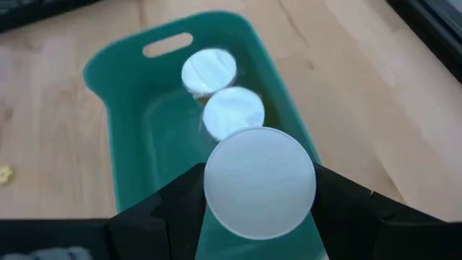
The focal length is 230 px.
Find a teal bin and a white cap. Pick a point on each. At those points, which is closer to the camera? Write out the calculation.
Teal bin: pixel (161, 144), depth: about 23.9 cm
White cap: pixel (260, 177), depth: about 9.0 cm
Comparison: 9.0 < 23.9
Answer: white cap
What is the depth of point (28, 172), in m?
0.25
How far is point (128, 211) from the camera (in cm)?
6.1
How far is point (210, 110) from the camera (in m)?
0.17
